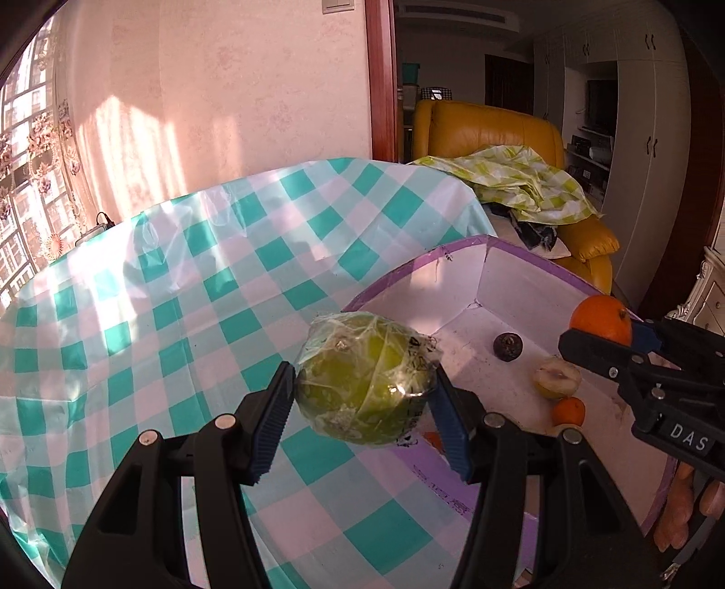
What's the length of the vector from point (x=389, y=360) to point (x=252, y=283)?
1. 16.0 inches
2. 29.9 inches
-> 1
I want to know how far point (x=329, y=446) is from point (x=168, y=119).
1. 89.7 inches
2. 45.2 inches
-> 2
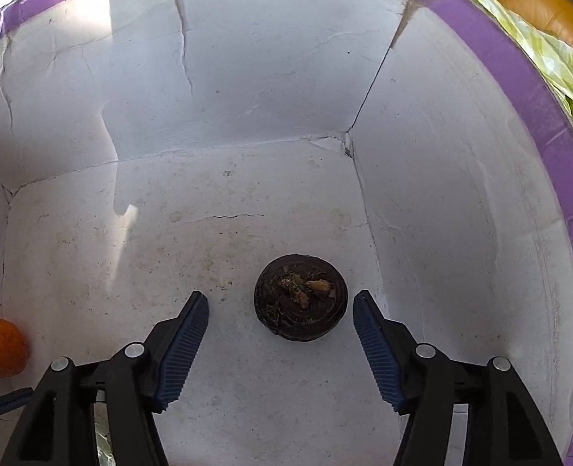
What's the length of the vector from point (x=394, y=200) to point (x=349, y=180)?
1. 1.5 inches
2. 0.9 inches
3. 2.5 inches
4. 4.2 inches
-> 1
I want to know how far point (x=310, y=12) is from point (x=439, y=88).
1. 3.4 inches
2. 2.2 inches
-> 2
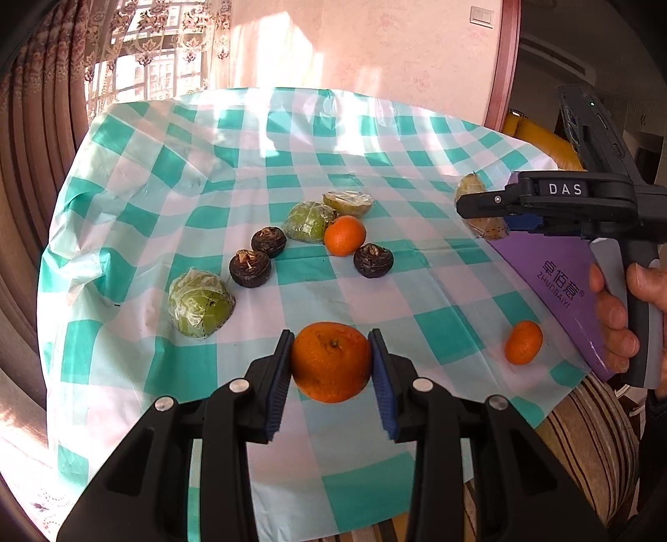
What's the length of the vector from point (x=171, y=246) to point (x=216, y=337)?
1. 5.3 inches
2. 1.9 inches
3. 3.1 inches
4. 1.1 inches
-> 1
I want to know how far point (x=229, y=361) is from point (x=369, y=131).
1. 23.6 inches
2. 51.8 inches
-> 1
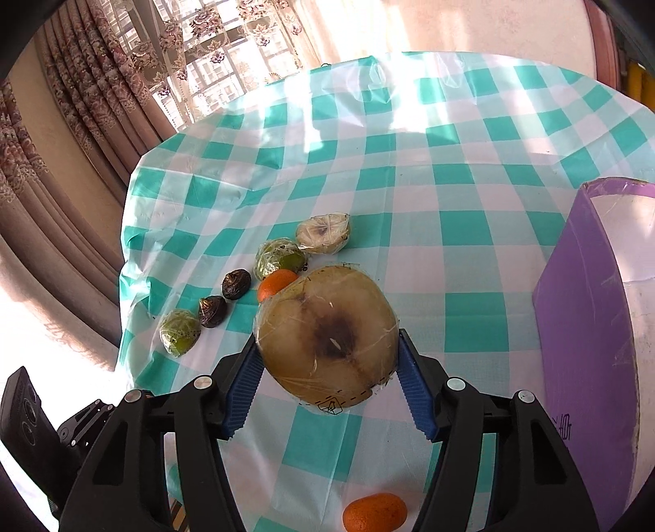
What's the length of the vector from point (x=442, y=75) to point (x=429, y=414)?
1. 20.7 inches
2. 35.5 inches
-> 1
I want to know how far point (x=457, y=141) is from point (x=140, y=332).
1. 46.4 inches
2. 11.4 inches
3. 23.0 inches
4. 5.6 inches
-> 3
